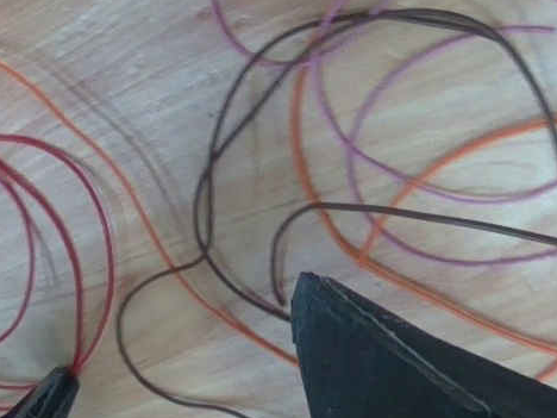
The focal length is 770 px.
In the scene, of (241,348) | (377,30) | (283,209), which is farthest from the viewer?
(241,348)

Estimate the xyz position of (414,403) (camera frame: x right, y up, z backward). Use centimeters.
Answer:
(1.6, -2.3, -10.0)

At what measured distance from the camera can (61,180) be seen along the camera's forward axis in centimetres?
27.3

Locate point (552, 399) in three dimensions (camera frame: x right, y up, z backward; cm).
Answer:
(2.9, -2.1, -9.5)

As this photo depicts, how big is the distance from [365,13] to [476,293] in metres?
0.093

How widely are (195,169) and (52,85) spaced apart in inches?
2.29

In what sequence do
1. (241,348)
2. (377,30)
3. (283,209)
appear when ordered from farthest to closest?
1. (241,348)
2. (283,209)
3. (377,30)

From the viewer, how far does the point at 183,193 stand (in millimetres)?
265

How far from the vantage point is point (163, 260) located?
10.93 inches

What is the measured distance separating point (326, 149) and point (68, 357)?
0.139 meters

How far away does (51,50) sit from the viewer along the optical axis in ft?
0.832

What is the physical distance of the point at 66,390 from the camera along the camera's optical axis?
0.293 metres

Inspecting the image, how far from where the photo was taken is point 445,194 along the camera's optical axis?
0.245 metres

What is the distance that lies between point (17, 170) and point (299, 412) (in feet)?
0.449

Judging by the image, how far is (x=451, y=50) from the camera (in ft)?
0.758

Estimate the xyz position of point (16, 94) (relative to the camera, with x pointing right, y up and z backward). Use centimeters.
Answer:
(-9.4, 4.1, -26.3)

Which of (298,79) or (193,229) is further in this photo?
(193,229)

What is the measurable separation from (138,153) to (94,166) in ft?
0.060

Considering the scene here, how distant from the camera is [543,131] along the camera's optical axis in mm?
236

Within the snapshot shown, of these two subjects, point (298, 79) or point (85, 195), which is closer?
point (298, 79)

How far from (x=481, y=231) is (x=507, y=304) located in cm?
2.5

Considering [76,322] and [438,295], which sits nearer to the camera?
[438,295]

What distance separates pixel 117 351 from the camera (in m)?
0.298
